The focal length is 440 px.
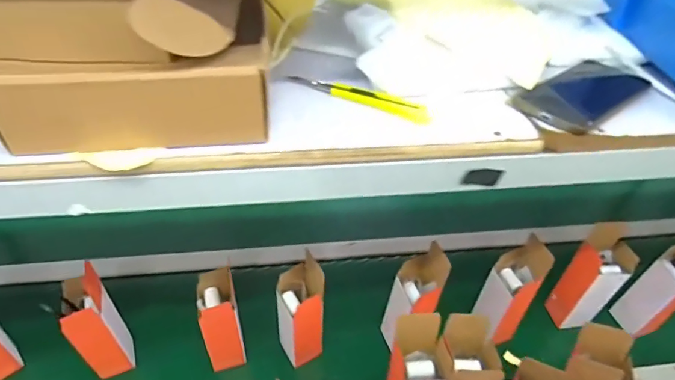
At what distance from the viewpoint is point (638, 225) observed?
99.0cm

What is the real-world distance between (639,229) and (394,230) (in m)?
0.614

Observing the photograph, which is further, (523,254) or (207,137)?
(523,254)

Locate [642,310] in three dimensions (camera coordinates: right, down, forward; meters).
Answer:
(0.571, 0.226, 0.823)

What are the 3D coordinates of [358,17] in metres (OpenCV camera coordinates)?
(0.023, -0.183, 0.465)

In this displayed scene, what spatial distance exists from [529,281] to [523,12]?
0.454m

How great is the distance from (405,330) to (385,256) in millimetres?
370

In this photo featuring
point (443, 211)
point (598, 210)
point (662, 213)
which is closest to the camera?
point (662, 213)

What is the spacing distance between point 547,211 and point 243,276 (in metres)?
0.786

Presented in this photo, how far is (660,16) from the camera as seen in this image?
46.6cm

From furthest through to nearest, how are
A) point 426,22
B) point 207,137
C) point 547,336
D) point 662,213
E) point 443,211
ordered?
point 443,211, point 662,213, point 547,336, point 426,22, point 207,137

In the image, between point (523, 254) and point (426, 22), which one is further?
point (523, 254)

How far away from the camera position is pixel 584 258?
2.611ft

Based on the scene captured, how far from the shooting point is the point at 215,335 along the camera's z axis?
682 mm

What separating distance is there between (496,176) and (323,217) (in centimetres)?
98.1

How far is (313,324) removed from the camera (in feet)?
2.312

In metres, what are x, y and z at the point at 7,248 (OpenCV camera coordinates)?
(-0.969, 0.170, 1.289)

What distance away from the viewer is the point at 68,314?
0.654 m

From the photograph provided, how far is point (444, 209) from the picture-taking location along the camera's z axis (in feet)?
4.213

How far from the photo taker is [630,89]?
510 millimetres

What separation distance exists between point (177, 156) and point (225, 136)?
43mm

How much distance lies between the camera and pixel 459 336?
0.652 metres
